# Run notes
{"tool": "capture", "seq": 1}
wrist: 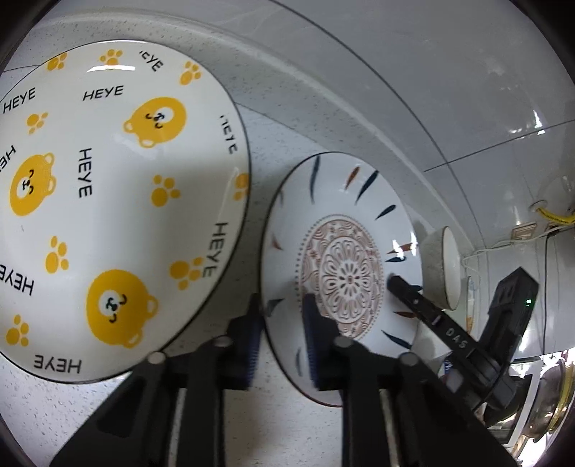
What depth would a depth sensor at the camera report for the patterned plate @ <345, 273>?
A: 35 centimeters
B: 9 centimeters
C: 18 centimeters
C
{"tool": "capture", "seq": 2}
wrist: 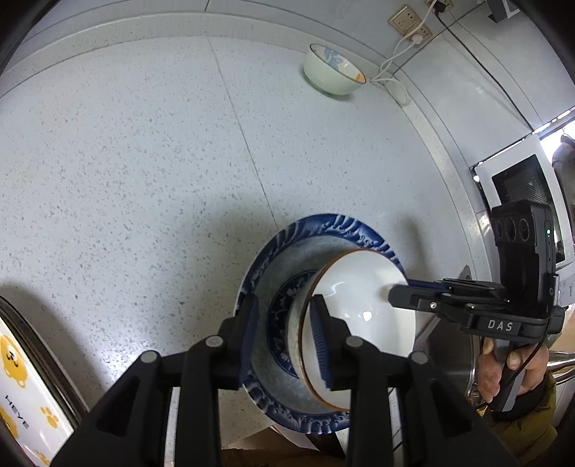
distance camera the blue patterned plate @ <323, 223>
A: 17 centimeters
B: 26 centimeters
A
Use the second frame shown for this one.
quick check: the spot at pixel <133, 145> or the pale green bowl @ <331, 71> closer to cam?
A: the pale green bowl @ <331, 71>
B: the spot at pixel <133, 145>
B
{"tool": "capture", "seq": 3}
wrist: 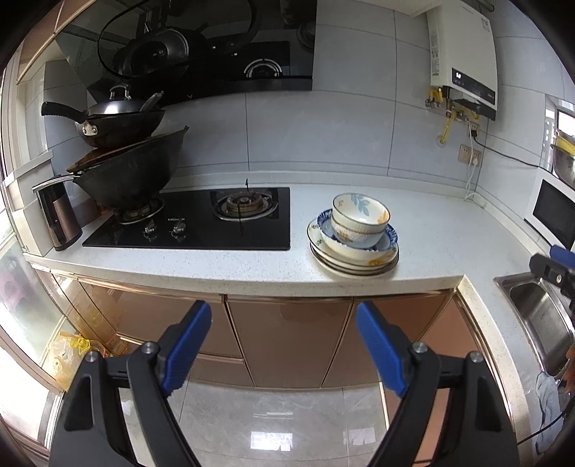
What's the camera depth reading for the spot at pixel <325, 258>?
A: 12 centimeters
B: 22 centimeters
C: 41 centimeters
C
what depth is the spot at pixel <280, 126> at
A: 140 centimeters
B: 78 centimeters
B
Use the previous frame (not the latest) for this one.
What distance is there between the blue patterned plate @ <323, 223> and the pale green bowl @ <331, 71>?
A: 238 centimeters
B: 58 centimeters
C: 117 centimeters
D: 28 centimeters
D
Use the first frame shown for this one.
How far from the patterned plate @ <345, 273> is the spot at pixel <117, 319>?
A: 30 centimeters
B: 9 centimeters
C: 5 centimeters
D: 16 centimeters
D
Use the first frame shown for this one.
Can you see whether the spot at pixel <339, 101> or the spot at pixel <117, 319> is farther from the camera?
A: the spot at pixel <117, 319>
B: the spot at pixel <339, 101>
B
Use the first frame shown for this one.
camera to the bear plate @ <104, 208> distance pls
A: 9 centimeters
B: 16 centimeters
A
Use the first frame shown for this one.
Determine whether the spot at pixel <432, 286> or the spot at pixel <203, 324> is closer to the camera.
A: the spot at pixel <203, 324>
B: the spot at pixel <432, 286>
A
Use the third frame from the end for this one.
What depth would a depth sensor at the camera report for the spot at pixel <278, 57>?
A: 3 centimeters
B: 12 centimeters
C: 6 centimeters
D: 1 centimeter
B
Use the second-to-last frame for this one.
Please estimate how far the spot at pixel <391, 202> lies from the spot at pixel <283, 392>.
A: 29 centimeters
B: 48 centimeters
A
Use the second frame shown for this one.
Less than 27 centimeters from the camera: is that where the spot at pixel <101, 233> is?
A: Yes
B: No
A
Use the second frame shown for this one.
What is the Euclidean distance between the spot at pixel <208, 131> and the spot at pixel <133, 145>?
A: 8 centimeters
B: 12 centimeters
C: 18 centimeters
A
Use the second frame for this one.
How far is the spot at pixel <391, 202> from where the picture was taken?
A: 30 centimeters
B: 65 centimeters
A
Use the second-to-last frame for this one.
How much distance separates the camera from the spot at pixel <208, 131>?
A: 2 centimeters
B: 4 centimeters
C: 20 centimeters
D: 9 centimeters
C
